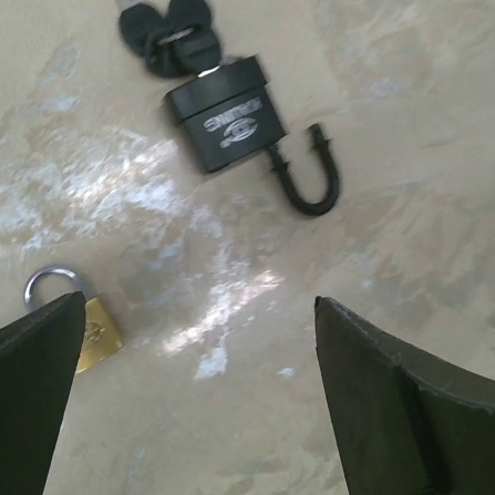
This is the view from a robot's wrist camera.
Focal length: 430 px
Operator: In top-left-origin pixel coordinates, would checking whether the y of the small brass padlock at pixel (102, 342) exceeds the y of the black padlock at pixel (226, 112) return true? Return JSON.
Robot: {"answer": "yes"}
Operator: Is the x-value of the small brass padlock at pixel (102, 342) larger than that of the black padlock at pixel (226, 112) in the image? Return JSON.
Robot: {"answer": "no"}
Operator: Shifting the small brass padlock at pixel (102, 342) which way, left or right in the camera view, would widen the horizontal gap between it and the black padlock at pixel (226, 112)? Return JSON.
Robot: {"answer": "left"}
